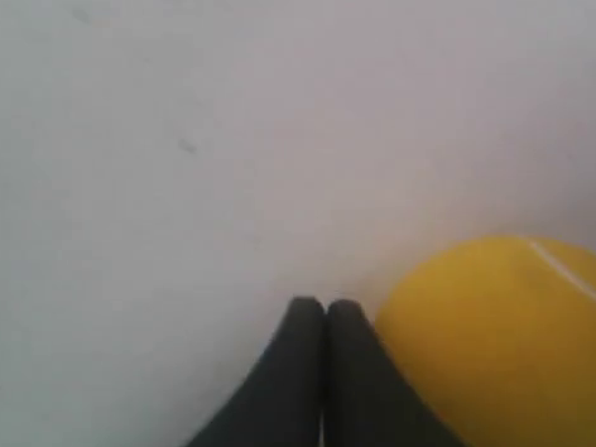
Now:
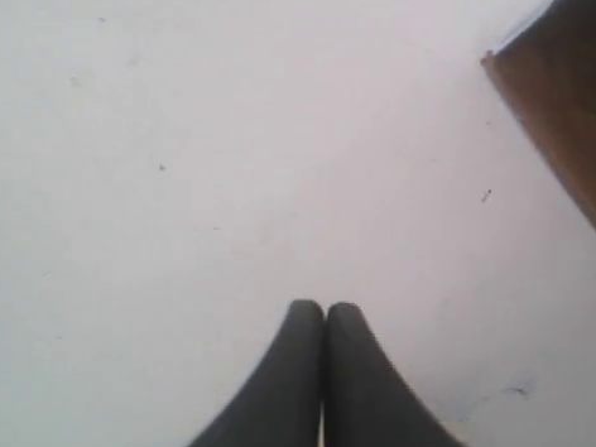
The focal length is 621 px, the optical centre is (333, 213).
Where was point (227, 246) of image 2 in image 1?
[266, 254]
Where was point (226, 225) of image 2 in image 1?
[266, 223]
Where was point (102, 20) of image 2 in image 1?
out of view
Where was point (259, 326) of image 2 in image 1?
hidden
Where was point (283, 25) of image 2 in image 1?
out of view
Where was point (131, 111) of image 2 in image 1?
[133, 43]
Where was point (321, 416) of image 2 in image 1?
on the gripper
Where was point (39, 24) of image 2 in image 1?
out of view
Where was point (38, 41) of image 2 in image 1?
out of view
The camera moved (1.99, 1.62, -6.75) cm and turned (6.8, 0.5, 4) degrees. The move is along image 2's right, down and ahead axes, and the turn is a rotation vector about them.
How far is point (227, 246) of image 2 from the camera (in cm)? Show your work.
Match in image 1: (266, 254)
Lens distortion: small
Corrected for the turn = (266, 254) rotated by (-6.8, -0.5, -4) degrees = (265, 334)
Shift in y = 334 - 246 = 88 px
Pixels from centre = 334 - 213 = 121 px
Depth = (focal length * move down - pixels from centre * move ahead) / shift = (621 * 1.62 - 121 * (-6.75)) / 88 = (1006.02 - (-816.75)) / 88 = 1822.77 / 88 = 20.7 cm
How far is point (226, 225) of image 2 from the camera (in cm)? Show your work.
Match in image 1: (266, 223)
Lens distortion: small
Corrected for the turn = (266, 223) rotated by (-6.8, -0.5, -4) degrees = (263, 302)
Shift in y = 302 - 225 = 77 px
Pixels from centre = 302 - 213 = 89 px
Depth = (focal length * move down - pixels from centre * move ahead) / shift = (621 * 1.62 - 89 * (-6.75)) / 77 = (1006.02 - (-600.75)) / 77 = 1606.77 / 77 = 20.9 cm
